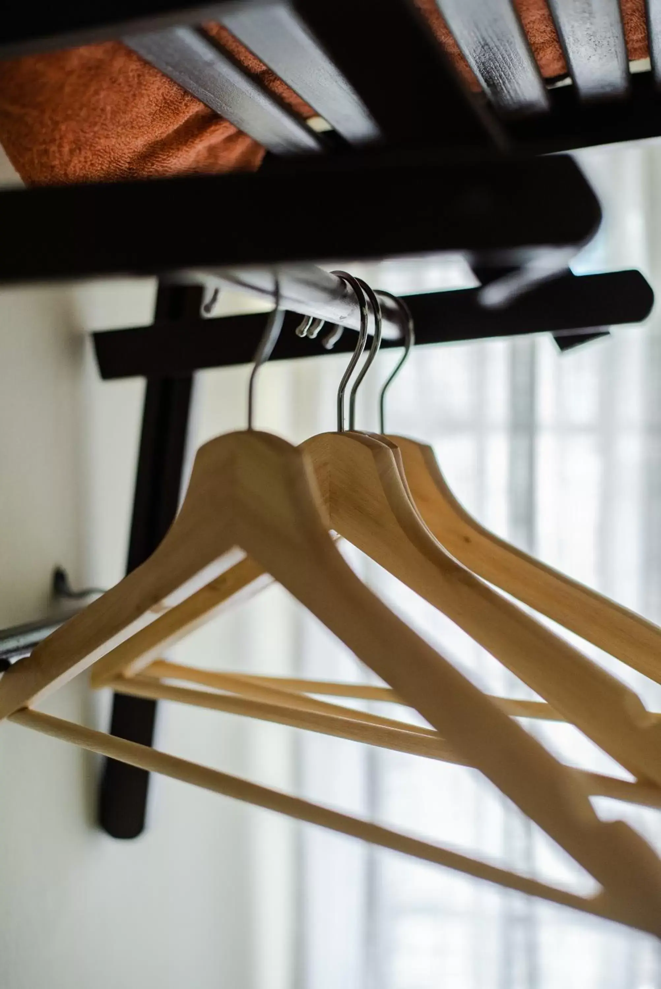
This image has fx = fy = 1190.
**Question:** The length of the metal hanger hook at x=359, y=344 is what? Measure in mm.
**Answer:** My estimate is 105 millimeters.

